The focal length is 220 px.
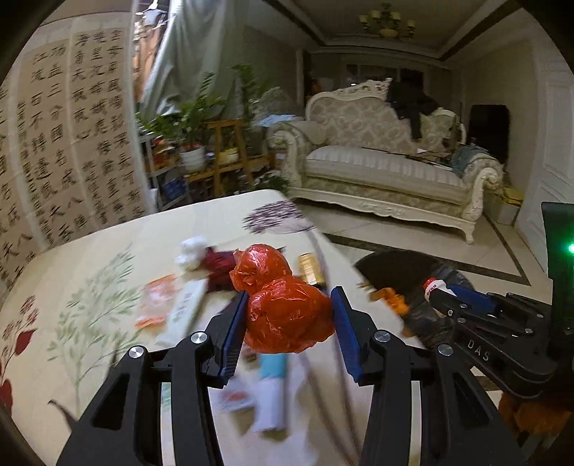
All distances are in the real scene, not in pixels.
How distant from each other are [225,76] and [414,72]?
429.0cm

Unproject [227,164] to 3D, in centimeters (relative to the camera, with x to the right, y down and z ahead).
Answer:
(-37.5, -46.5, 124.0)

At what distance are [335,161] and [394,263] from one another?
4.070ft

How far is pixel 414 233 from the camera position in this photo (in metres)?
1.48

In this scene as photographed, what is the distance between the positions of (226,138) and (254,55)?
2.49 m

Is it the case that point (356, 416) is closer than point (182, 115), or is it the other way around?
point (356, 416)

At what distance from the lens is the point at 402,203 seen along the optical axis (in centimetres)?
146.4

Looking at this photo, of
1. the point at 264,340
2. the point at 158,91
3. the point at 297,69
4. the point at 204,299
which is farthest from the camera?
the point at 297,69

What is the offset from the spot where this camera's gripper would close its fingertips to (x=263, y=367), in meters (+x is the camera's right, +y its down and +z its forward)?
(-0.022, 0.072, 0.033)

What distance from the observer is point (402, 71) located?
3189 millimetres

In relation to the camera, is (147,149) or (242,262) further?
(147,149)

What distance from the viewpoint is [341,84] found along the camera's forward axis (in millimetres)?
4005

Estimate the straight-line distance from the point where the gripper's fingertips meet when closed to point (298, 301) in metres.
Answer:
0.03

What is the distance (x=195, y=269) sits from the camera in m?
0.28

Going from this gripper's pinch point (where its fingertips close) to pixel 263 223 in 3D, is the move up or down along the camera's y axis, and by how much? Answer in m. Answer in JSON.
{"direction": "up", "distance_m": 0.066}

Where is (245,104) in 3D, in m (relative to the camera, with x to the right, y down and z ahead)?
(-0.275, -0.852, 1.168)

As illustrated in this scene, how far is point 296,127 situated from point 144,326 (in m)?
1.64

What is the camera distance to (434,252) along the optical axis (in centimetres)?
129.3

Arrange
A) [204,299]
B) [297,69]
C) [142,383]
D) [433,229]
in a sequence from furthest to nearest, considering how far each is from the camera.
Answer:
[297,69], [433,229], [204,299], [142,383]

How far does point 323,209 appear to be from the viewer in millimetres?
1778

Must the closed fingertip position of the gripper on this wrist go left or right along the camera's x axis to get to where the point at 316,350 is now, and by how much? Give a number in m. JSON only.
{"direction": "right", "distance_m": 0.025}

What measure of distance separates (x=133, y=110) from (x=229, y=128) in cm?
59.3

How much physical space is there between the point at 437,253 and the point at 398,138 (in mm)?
1137

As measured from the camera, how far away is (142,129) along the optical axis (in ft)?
2.77

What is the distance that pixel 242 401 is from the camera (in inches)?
5.53

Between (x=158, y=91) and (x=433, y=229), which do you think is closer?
(x=158, y=91)

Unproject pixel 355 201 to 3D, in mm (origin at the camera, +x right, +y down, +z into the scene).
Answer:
(497, -302, 1599)
